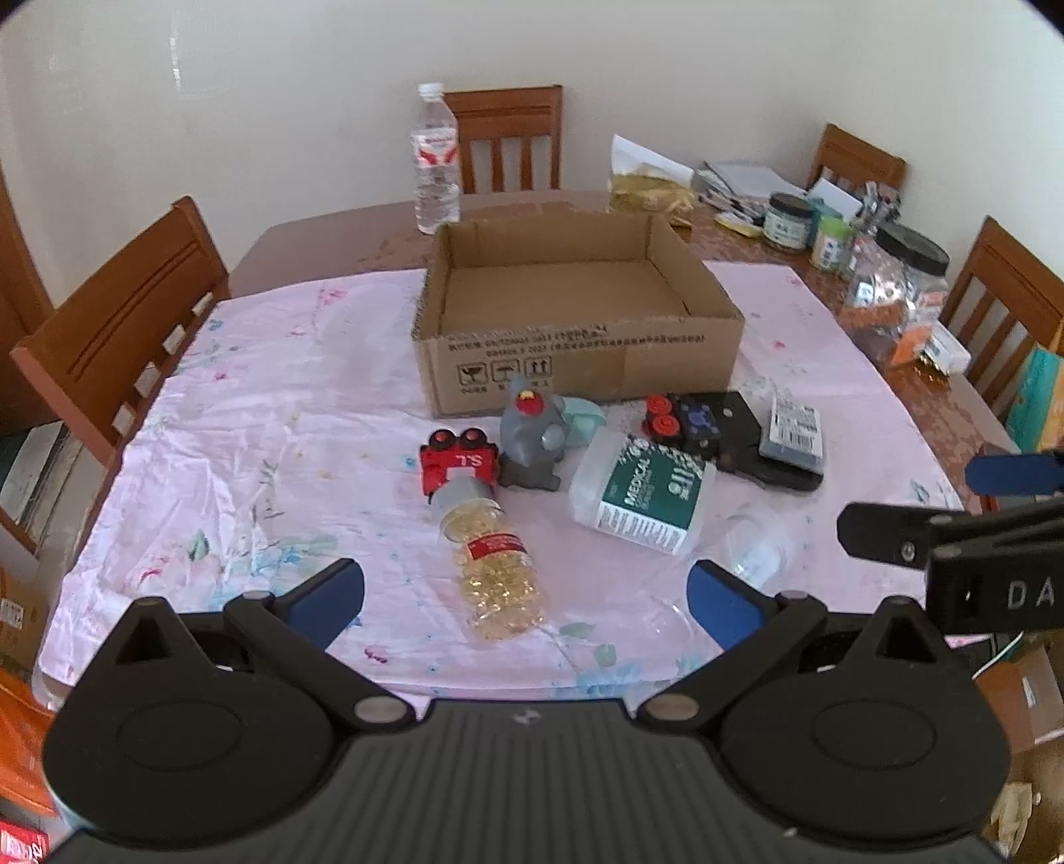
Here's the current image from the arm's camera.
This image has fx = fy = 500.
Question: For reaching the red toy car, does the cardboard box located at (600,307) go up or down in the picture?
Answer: down

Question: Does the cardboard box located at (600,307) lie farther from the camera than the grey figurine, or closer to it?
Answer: farther

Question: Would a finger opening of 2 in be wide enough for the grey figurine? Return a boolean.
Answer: true

